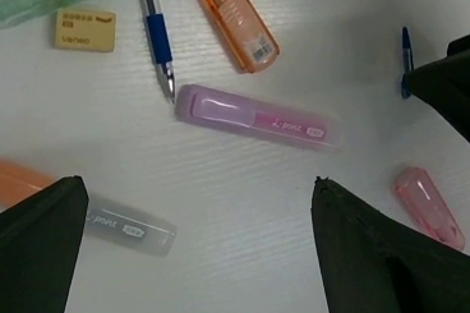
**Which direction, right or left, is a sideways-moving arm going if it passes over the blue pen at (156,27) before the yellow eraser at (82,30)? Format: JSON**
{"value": "left"}

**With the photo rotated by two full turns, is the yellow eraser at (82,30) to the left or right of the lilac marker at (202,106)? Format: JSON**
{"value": "left"}

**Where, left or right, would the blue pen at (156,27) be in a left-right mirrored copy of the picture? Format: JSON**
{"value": "right"}

